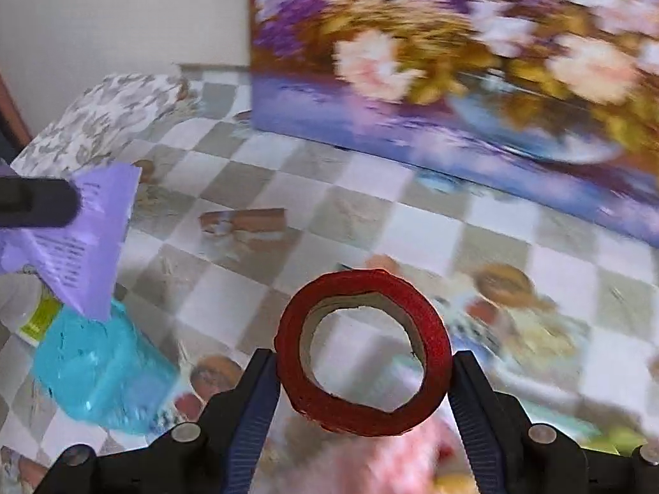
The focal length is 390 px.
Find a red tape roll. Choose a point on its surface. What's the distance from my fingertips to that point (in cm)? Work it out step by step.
Where the fingertips would meet: pixel (361, 361), depth ≈ 12.9 cm
Red tape roll: pixel (343, 289), depth ≈ 12.7 cm
Ahead = object depth − fingertip depth = 12.7 − 12.9 = -0.2 cm
Right of the fingertips ≈ -0.6 cm
Down from the fingertips ≈ -2.5 cm
Distance = √(ahead² + right² + down²) = √((-0.2)² + (-0.6)² + (-2.5)²) = 2.6 cm
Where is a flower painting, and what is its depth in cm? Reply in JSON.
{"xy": [548, 7], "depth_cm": 24.9}
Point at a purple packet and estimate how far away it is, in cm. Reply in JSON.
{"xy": [73, 257], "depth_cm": 12.0}
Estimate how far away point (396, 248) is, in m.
0.339
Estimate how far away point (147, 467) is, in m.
0.062
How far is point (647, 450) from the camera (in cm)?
6.0
